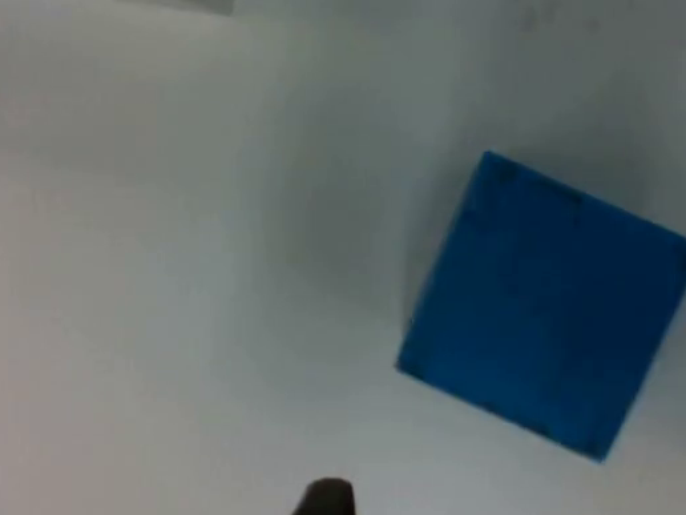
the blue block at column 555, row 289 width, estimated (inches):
2
